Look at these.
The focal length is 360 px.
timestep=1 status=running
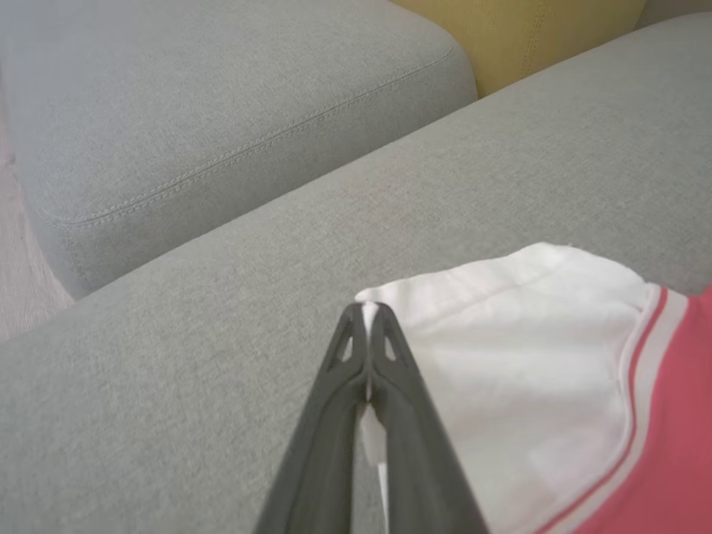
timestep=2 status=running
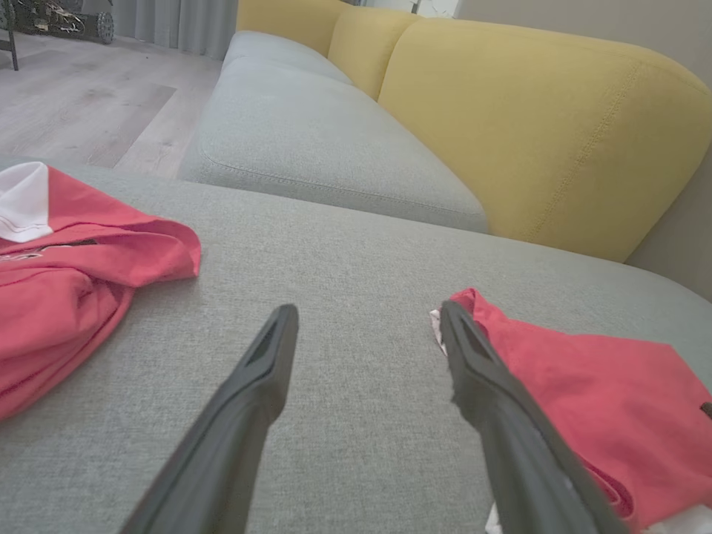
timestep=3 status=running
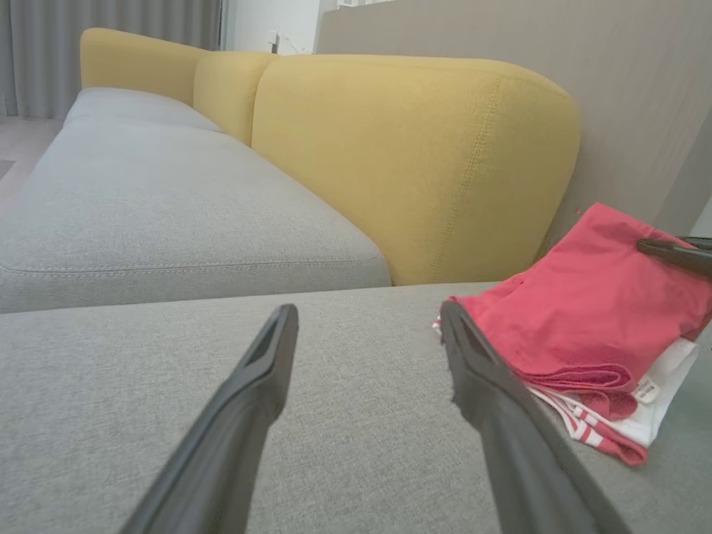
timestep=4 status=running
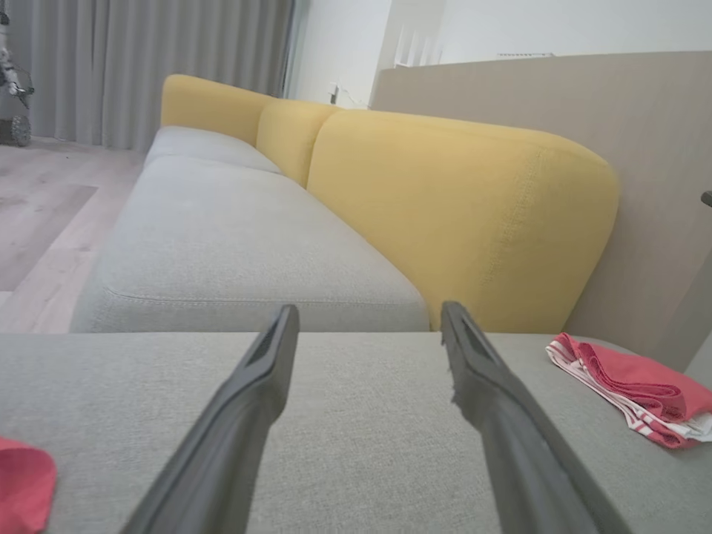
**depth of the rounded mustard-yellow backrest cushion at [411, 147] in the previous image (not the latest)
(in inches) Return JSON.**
{"value_in": 25.5}

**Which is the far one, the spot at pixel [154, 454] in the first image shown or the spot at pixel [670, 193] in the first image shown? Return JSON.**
{"value": "spot at pixel [670, 193] in the first image shown"}

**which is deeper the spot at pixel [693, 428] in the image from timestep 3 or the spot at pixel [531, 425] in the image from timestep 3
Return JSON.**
{"value": "spot at pixel [693, 428] in the image from timestep 3"}

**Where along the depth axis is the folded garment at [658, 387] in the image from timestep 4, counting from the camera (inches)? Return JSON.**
{"value_in": 14.3}

